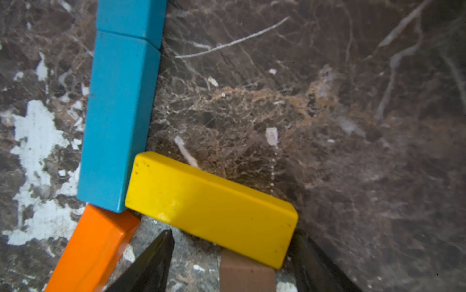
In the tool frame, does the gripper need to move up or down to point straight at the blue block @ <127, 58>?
up

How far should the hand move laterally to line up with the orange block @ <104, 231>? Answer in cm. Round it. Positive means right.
-8

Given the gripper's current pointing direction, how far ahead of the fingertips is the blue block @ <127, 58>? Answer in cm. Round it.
3

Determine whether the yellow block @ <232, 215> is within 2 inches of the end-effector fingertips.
yep

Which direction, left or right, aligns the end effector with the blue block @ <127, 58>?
left

